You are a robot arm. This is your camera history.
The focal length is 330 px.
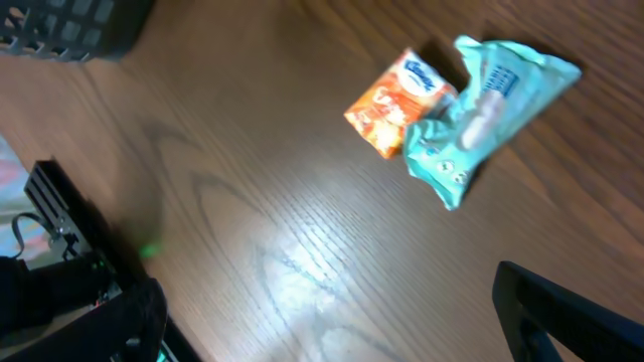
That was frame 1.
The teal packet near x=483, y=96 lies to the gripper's right.
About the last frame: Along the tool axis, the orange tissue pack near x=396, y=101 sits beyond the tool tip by 17.9 cm.
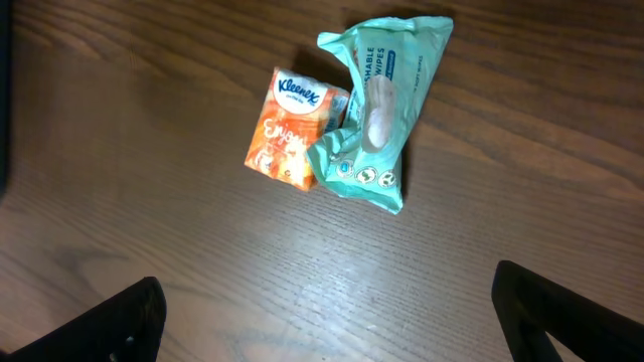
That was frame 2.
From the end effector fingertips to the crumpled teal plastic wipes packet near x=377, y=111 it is 12.5 cm.
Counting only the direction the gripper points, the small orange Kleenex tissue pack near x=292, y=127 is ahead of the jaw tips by 13.9 cm.
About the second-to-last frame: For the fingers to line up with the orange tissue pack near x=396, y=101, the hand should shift 5.8 cm to the right.
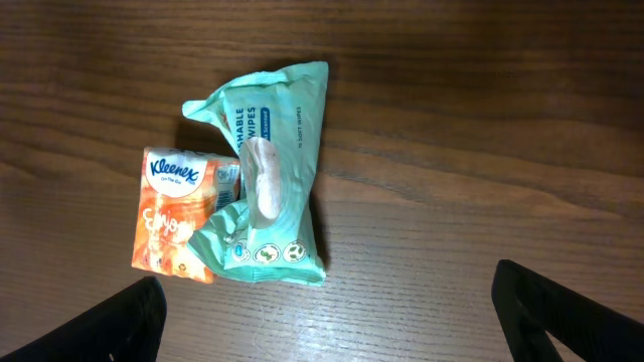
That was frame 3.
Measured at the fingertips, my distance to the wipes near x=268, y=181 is 8.1 cm.
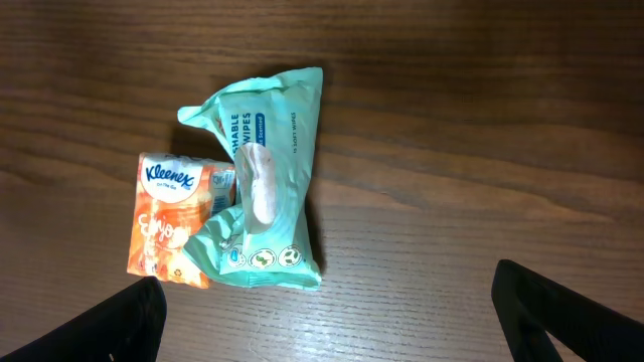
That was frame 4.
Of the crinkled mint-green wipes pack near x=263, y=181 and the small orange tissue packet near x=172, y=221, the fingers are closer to the crinkled mint-green wipes pack.
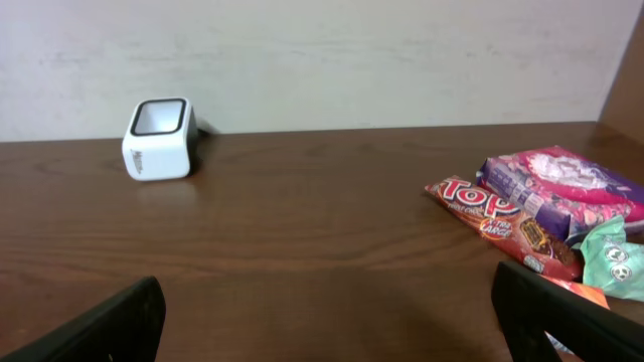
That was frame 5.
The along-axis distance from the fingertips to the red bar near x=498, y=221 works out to 22.0 cm.
